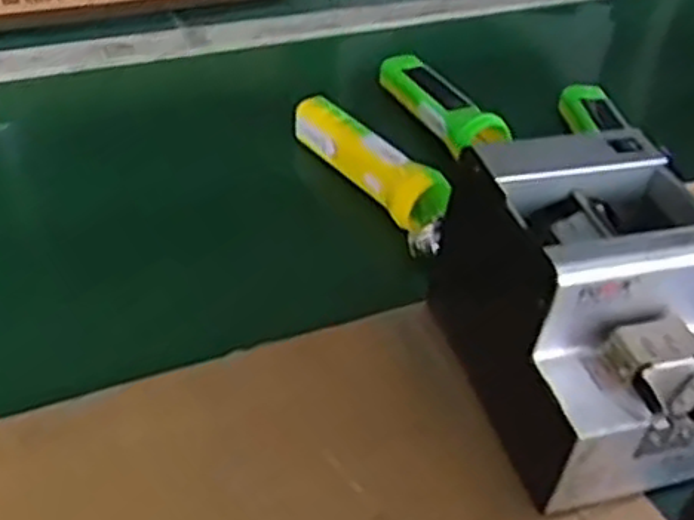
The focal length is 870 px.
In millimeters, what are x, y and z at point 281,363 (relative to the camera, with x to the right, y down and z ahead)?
(-43, 67, 565)

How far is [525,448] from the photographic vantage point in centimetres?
52.2

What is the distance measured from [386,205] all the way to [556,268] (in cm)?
26.0

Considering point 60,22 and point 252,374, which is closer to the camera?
point 252,374

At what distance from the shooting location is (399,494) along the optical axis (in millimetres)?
522

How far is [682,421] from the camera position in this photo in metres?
0.49

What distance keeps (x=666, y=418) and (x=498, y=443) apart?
0.10 meters

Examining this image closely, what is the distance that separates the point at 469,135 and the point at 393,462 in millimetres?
339

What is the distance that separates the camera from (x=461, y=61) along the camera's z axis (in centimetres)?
108.8

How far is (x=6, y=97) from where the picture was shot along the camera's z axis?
3.033ft

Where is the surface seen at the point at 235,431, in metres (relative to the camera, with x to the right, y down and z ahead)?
(-0.067, 0.103, 0.528)

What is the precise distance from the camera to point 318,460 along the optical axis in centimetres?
53.0

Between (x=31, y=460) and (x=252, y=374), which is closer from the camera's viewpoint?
(x=31, y=460)

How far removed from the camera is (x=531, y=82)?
1.02m

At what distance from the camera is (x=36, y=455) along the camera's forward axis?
19.86 inches

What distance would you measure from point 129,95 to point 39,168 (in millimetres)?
137

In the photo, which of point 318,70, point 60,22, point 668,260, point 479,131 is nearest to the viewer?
point 668,260

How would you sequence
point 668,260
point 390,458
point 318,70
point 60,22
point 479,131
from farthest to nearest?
point 318,70
point 60,22
point 479,131
point 390,458
point 668,260

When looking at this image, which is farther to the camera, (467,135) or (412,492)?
(467,135)

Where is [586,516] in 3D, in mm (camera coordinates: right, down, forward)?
(138, 148, 514)

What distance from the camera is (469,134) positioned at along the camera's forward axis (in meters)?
0.77

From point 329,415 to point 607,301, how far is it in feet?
0.60

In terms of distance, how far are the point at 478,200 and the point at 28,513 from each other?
31.9 centimetres
